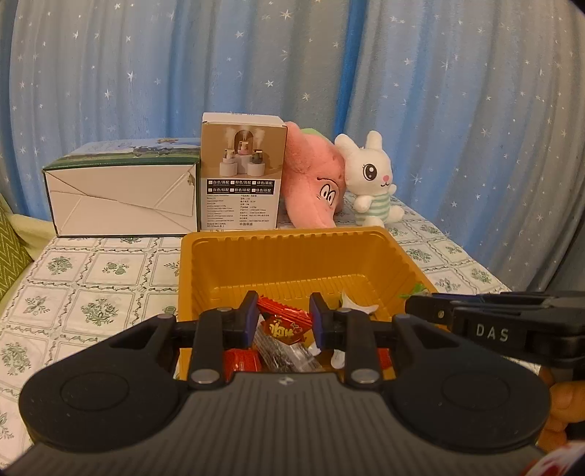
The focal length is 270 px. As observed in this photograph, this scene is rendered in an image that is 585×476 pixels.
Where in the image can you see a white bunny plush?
[372,178]

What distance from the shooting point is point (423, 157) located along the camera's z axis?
729 millimetres

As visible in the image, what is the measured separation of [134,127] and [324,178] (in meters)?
0.55

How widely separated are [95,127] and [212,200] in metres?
0.56

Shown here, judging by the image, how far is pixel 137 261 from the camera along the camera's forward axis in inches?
13.86

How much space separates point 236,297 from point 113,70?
2.327 ft

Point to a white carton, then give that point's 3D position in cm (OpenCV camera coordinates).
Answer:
(120,197), at (-25.5, -5.3, 36.6)

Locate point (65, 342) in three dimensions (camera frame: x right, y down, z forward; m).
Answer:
(-0.243, 0.122, 0.210)

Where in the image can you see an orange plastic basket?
[292, 257]

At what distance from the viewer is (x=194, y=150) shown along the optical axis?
426 mm

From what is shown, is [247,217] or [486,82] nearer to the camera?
[247,217]

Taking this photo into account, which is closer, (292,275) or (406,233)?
(292,275)

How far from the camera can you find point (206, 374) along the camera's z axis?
6.1 centimetres

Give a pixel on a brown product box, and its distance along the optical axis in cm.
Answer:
[241,183], 43.1 cm

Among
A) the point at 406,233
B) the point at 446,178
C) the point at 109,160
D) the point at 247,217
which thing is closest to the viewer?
the point at 109,160

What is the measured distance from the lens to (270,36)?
0.55 metres

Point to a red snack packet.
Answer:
[283,325]

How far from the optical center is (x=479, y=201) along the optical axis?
739 millimetres

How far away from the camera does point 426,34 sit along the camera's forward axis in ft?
1.75

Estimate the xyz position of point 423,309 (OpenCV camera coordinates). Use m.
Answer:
(0.100, 0.057, 0.175)

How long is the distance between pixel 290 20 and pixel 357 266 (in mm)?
591

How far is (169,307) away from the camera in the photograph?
0.29 meters

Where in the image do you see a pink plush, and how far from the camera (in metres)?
[314,187], 0.471 metres
